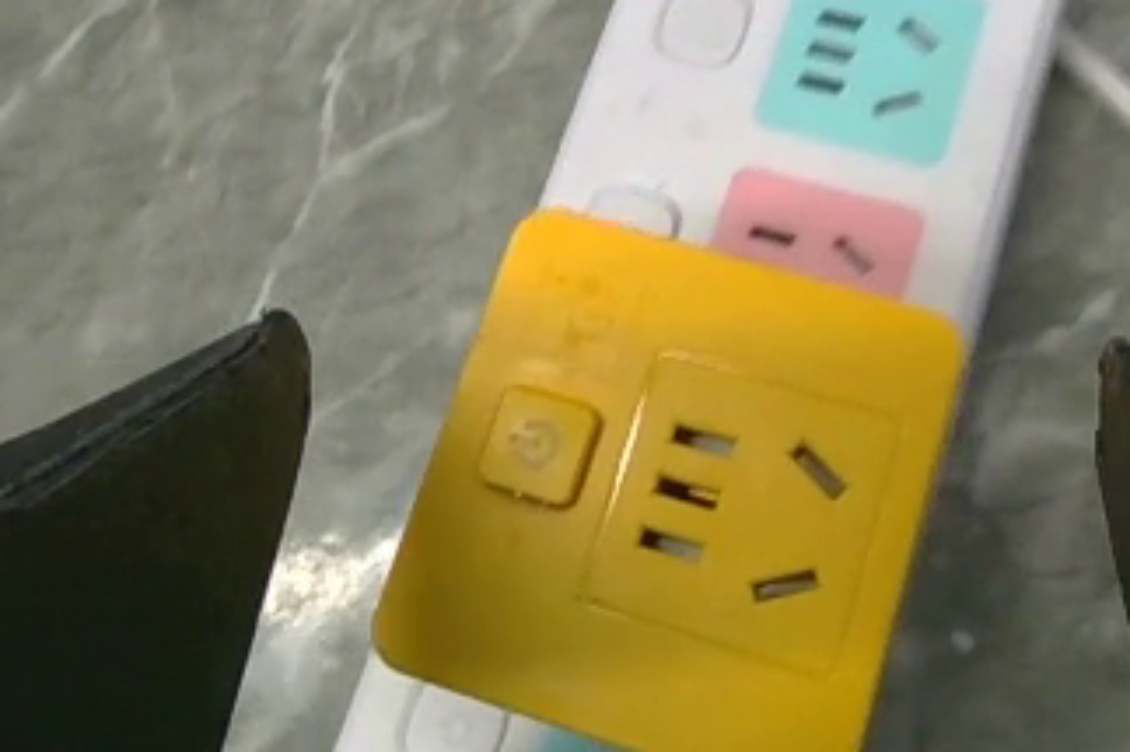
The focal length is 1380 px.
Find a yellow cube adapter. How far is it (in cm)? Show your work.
Location: (669, 508)
Edges: (602, 738), (738, 260)
Apparent size = √((738 − 602)² + (738 − 260)²) = 497 px
True size ≈ 5.8 cm
Depth = focal length × true size / apparent size = 1380 × 5.8 / 497 = 16.1 cm
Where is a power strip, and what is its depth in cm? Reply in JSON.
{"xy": [809, 96], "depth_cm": 24.1}
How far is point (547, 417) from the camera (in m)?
0.165
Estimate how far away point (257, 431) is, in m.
0.136
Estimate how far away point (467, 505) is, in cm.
16.4
